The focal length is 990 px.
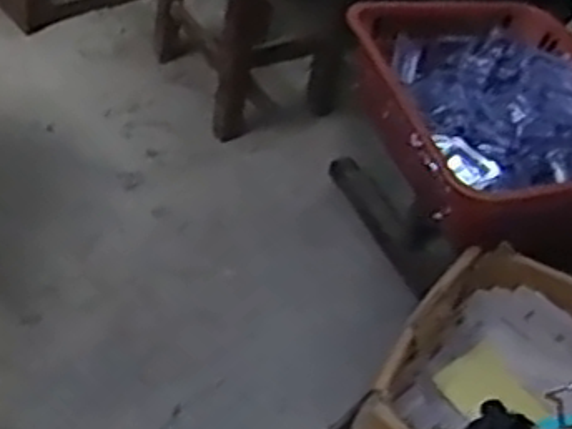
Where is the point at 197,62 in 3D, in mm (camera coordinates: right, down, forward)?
(-186, -318, 2050)

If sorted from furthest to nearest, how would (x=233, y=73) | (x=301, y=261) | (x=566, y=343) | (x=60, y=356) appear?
(x=233, y=73) > (x=301, y=261) > (x=60, y=356) > (x=566, y=343)

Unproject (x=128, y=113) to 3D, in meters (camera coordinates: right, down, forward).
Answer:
(-0.319, -0.204, 1.984)

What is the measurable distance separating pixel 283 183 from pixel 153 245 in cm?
31.1

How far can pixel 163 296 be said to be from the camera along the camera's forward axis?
5.363ft

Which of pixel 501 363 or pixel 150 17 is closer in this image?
pixel 501 363

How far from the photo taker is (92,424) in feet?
4.79

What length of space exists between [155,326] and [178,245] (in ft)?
0.54

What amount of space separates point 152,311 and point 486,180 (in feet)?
1.87

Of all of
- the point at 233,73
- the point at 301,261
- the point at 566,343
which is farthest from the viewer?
the point at 233,73

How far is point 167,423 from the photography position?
1.50 m

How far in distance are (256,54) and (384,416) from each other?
3.897 feet

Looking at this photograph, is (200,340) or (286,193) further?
(286,193)

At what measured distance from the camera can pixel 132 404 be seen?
4.923 ft

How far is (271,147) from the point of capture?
1.94 meters

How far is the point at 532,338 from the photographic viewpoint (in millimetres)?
1402

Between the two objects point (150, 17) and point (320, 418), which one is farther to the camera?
point (150, 17)

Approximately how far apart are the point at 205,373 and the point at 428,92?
0.62 meters

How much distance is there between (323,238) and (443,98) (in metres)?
0.33

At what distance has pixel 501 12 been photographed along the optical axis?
1813 millimetres

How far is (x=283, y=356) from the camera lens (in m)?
1.62

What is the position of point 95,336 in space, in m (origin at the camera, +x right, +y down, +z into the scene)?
(-0.305, 0.196, 1.567)

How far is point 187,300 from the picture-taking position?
164.6cm
